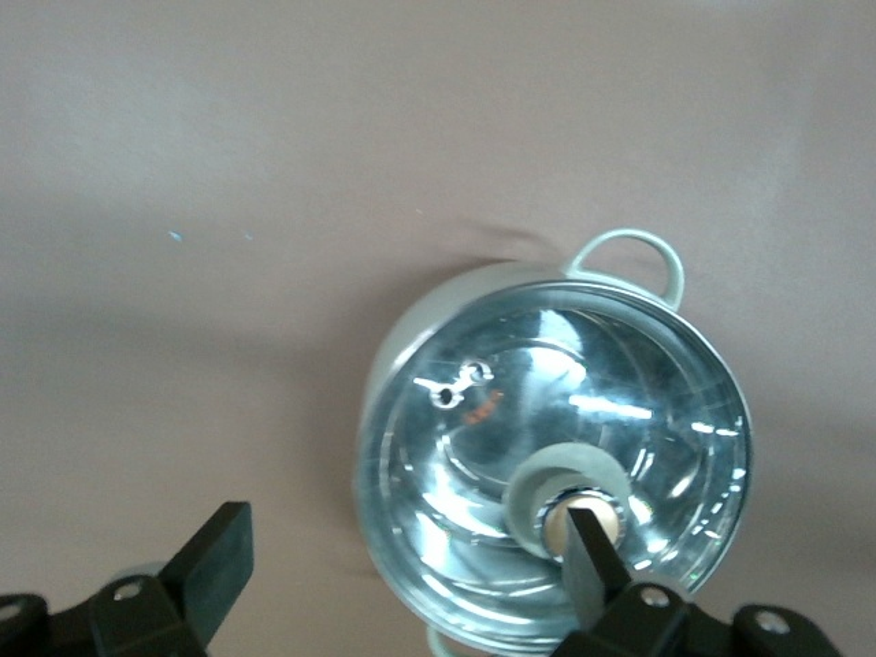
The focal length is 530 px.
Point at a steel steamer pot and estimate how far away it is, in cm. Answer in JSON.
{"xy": [534, 390], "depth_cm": 41.2}
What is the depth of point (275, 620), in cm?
47.2
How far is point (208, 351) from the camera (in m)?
0.427
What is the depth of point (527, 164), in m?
0.415
